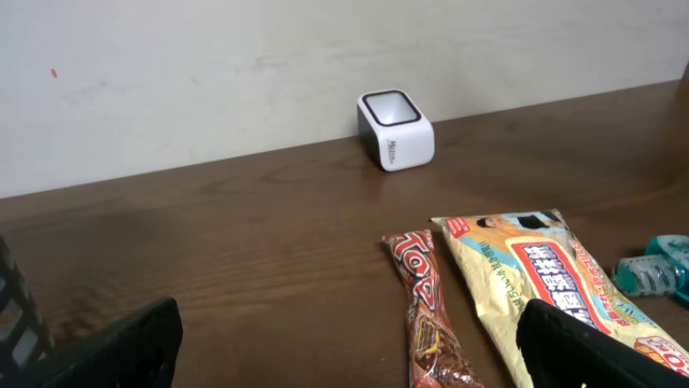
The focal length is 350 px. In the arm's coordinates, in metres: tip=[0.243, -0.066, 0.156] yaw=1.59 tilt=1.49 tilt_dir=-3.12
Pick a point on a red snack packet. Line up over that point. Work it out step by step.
Red snack packet: at (441, 370)
Where the gripper would land: below the picture
Error right in the picture ≈ 0.056 m
Error up in the picture ≈ 0.077 m
Picture right, in the arm's axes = (cos(yaw), sin(yaw)) = (cos(1.59), sin(1.59)) = (-0.019, 1.000)
Picture up, in the arm's axes = (-sin(yaw), cos(yaw)) = (-1.000, -0.019)
Move = error right * picture right + error up * picture up = 0.056 * (-0.019, 1.000) + 0.077 * (-1.000, -0.019) = (-0.078, 0.055) m
New position = tip + move = (0.243, -0.066) + (-0.078, 0.055) = (0.165, -0.011) m
Length of the move = sqrt((-0.078)^2 + 0.055^2) = 0.095 m
Lined up before the move (within 0.02 m)? 0.095 >= 0.02, so no
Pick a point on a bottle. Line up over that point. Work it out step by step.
Bottle: at (651, 274)
Where the gripper would land: below the picture
Error right in the picture ≈ 0.245 m
Error up in the picture ≈ 0.149 m
Picture right, in the arm's axes = (cos(yaw), sin(yaw)) = (cos(1.59), sin(1.59)) = (-0.019, 1.000)
Picture up, in the arm's axes = (-sin(yaw), cos(yaw)) = (-1.000, -0.019)
Move = error right * picture right + error up * picture up = 0.245 * (-0.019, 1.000) + 0.149 * (-1.000, -0.019) = (-0.154, 0.242) m
New position = tip + move = (0.243, -0.066) + (-0.154, 0.242) = (0.089, 0.176) m
Length of the move = sqrt((-0.154)^2 + 0.242^2) = 0.287 m
Lined up before the move (within 0.02 m)? 0.287 >= 0.02, so no
